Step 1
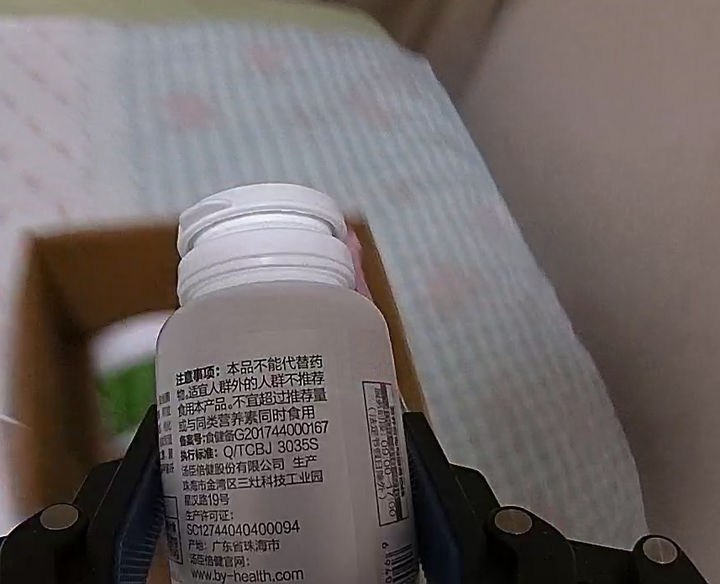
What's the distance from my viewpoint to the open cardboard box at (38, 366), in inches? The picture puts the open cardboard box at (38, 366) at a depth of 7.7in.
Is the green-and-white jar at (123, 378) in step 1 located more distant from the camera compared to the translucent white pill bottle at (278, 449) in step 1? Yes.
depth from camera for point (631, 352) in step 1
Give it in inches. The picture puts point (631, 352) in step 1 at a depth of 20.5in.
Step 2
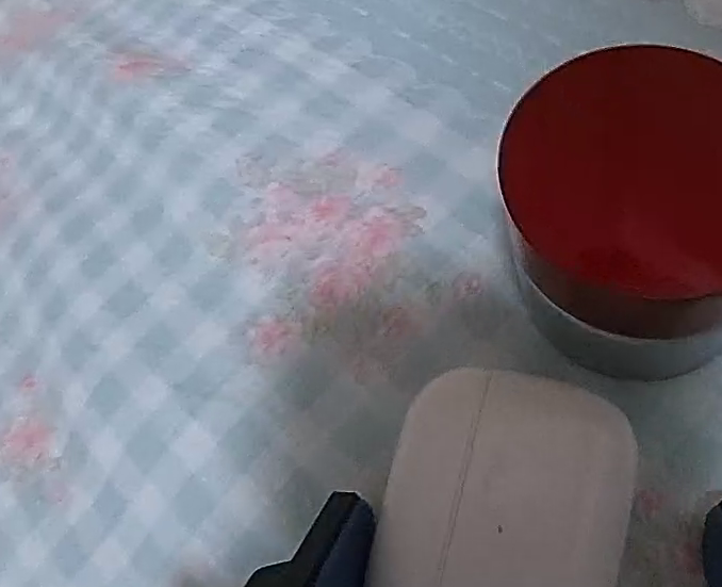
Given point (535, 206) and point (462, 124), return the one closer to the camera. Of point (535, 206) and point (462, 124), the shallower in depth is point (535, 206).
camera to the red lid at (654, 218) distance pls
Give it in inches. Seen from the camera, the red lid at (654, 218) lies at a depth of 4.0in.
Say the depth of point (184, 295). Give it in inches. Relative to the camera, point (184, 295) sits at a depth of 6.7in.
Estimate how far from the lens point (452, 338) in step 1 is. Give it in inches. In camera coordinates, point (452, 338) in step 1 has a depth of 15.9in.
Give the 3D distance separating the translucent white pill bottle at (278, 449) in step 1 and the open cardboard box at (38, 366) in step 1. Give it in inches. The estimated distance from the open cardboard box at (38, 366) in step 1 to the translucent white pill bottle at (278, 449) in step 1 is 6.9in.
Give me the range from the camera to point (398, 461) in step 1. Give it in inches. Along the camera's viewing axis, point (398, 461) in step 1 is 3.6in out.
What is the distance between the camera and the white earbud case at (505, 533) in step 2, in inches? The camera sees the white earbud case at (505, 533) in step 2 at a depth of 4.2in.
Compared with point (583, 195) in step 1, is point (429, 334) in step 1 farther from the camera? No.
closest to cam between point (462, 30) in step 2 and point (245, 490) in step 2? Between point (462, 30) in step 2 and point (245, 490) in step 2, the one that comes first in depth is point (245, 490) in step 2.
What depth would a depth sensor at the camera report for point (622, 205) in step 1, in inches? In camera coordinates, point (622, 205) in step 1 has a depth of 20.6in.
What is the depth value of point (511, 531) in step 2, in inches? Looking through the camera, point (511, 531) in step 2 is about 4.2in away.
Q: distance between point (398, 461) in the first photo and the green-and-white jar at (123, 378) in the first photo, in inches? Measured point to point, point (398, 461) in the first photo and the green-and-white jar at (123, 378) in the first photo are 7.2in apart.
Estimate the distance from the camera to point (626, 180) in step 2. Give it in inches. The picture puts point (626, 180) in step 2 at a depth of 4.2in.
